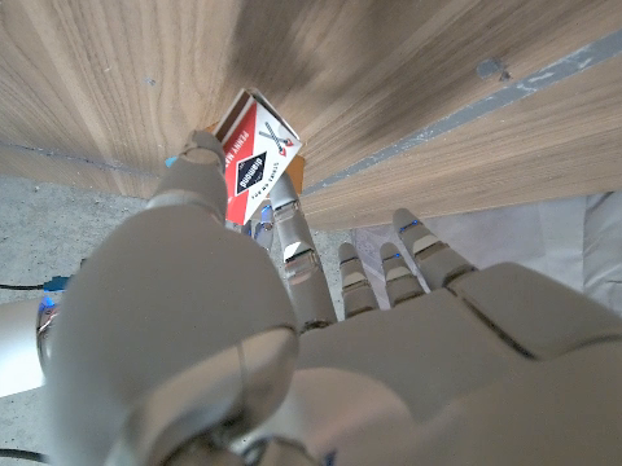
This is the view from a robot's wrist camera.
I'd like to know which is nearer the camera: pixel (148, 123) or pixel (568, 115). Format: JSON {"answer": "pixel (568, 115)"}
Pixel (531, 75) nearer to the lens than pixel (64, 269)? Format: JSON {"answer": true}
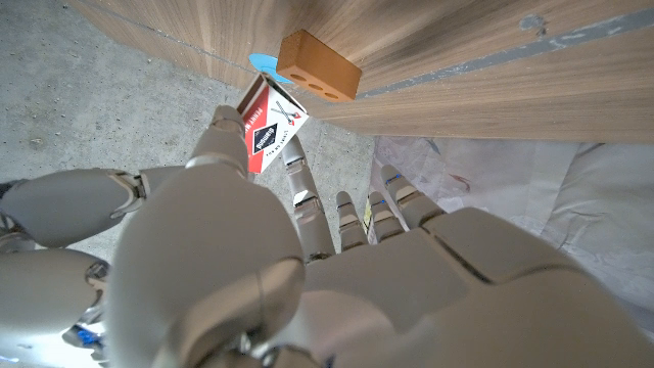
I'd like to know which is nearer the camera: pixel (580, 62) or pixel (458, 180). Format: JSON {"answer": "pixel (580, 62)"}
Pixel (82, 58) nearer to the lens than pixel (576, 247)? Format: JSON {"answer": false}
